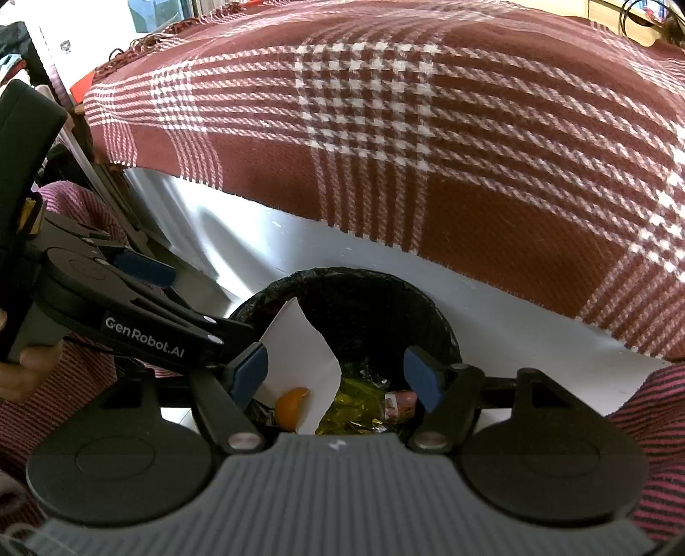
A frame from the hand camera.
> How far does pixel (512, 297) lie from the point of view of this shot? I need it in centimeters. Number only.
25.8
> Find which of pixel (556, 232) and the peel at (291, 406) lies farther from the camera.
peel at (291, 406)
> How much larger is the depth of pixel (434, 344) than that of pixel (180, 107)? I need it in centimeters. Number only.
7.2
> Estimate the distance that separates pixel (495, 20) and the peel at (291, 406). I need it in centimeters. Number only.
45.7
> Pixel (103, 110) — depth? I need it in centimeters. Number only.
33.4
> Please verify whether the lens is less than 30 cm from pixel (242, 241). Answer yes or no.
No
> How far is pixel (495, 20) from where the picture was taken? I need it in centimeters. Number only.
16.7
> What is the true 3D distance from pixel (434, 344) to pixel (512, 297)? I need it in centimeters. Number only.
10.1
